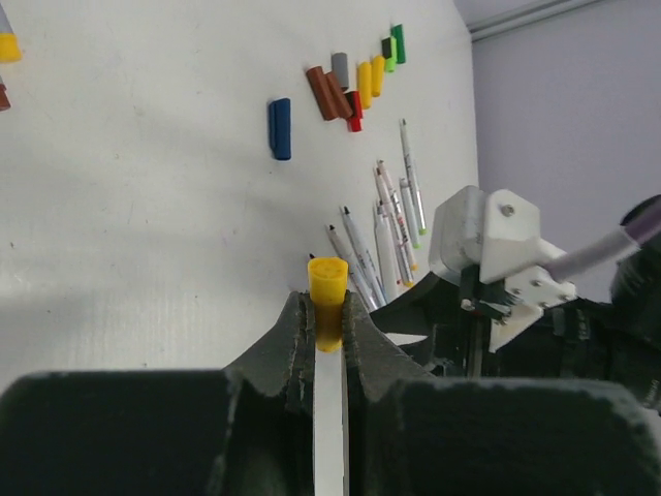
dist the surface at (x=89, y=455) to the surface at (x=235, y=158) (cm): 23.0
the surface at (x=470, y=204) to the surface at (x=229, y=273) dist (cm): 13.7
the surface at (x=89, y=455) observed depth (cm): 3.0
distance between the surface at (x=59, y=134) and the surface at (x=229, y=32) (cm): 13.0
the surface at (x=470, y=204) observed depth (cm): 18.4
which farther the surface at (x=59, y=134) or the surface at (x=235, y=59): surface at (x=235, y=59)
